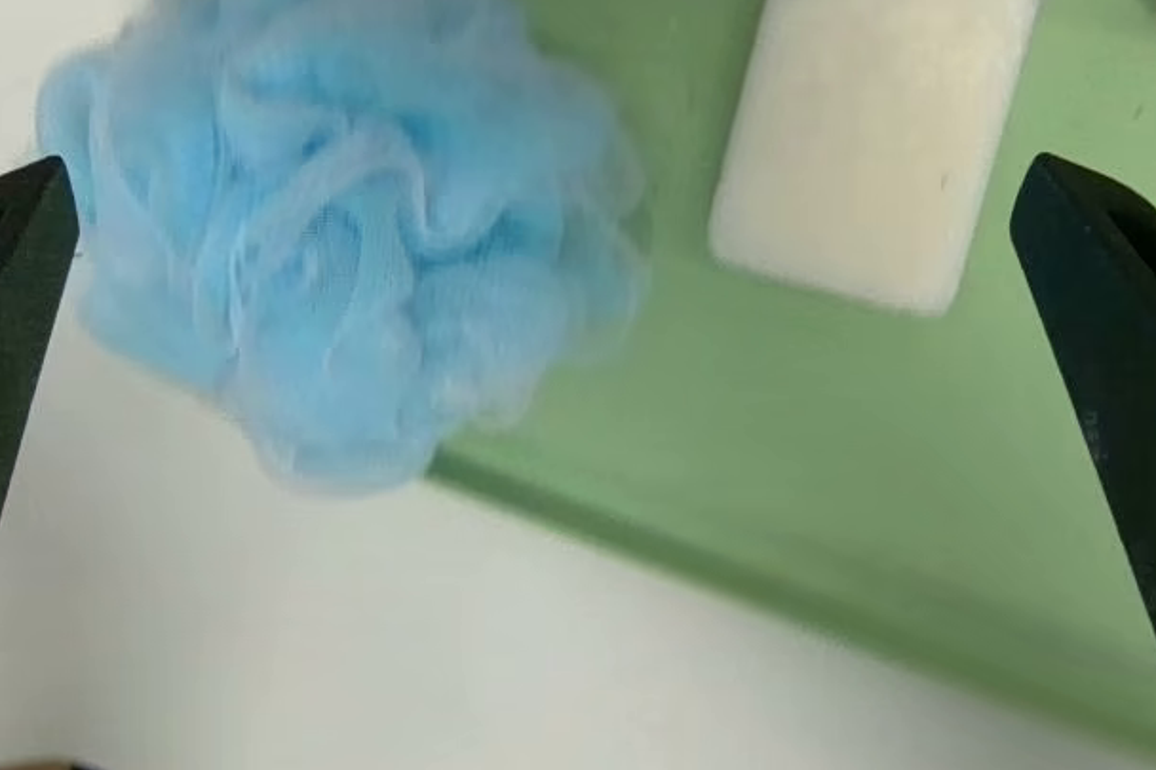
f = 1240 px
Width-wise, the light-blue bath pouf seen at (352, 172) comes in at 125 mm.
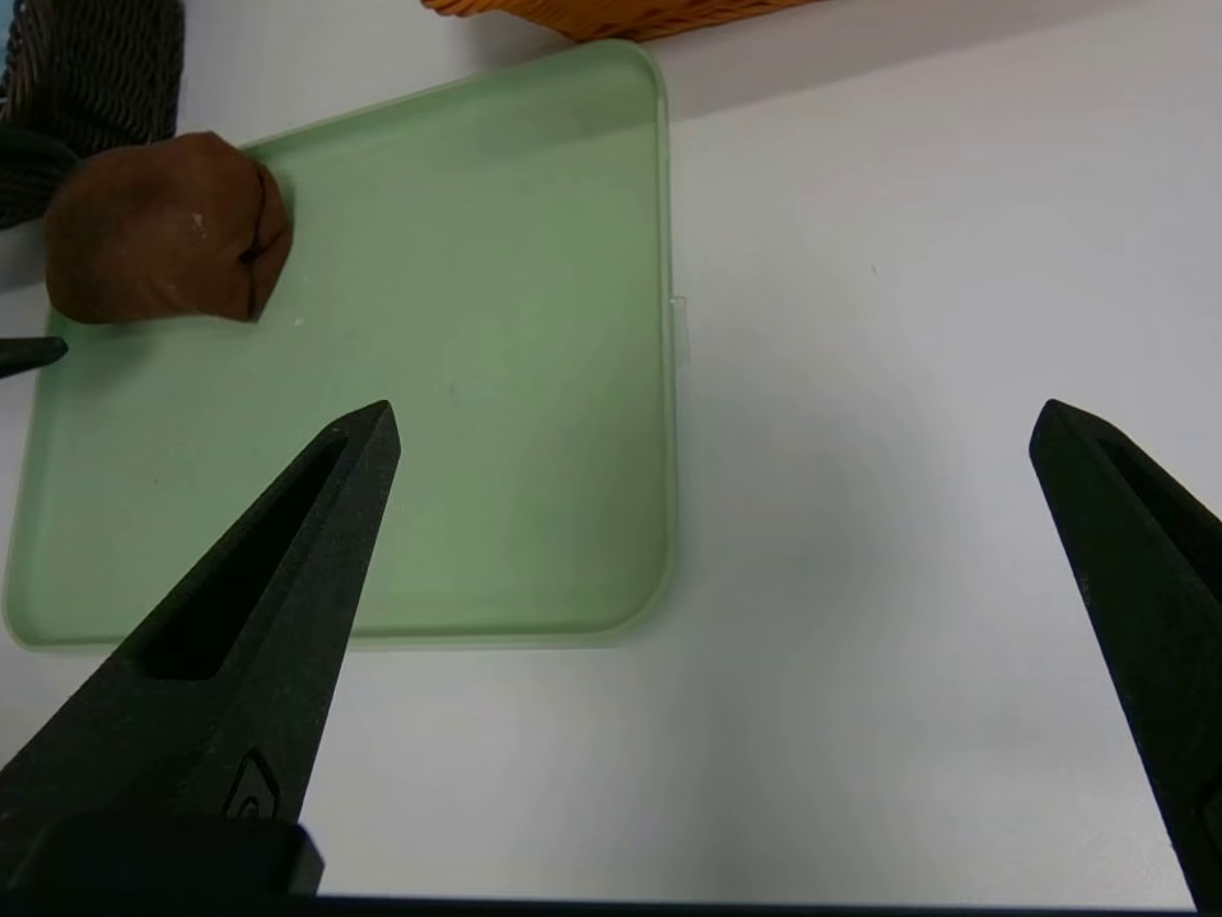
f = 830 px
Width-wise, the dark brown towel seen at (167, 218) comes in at 83 mm.
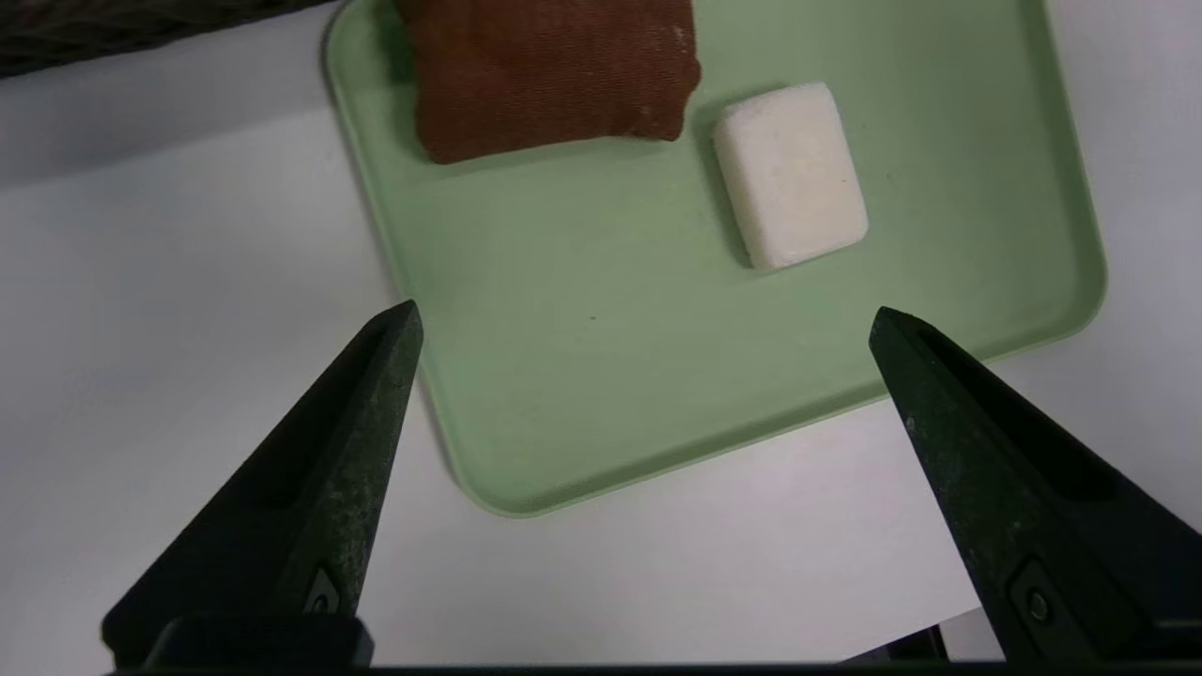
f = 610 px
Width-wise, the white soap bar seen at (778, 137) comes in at 63 mm.
